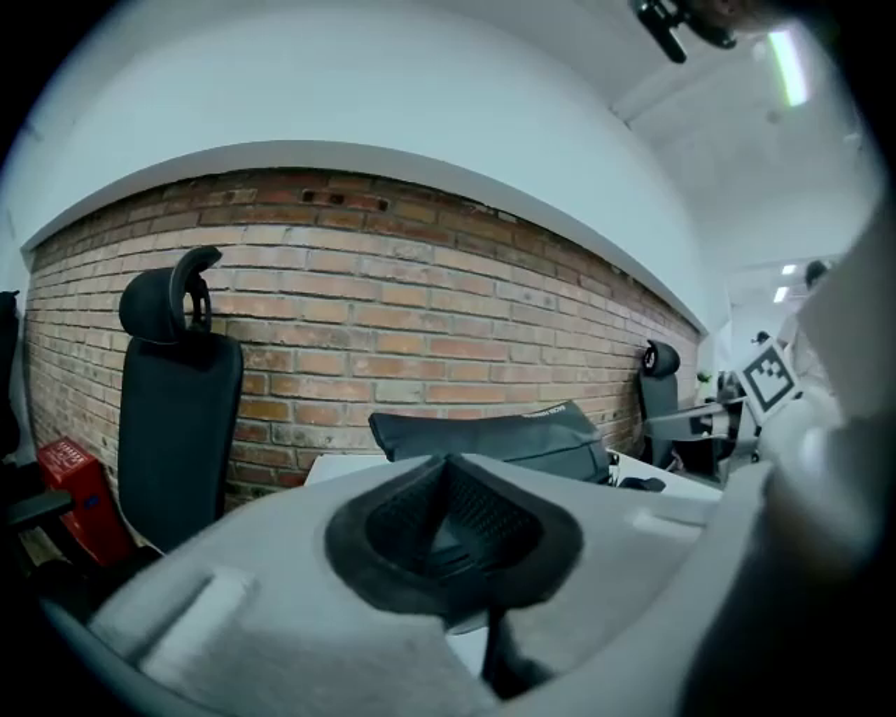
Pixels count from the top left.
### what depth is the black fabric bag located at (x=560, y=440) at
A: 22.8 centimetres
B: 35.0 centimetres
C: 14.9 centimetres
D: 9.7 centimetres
A

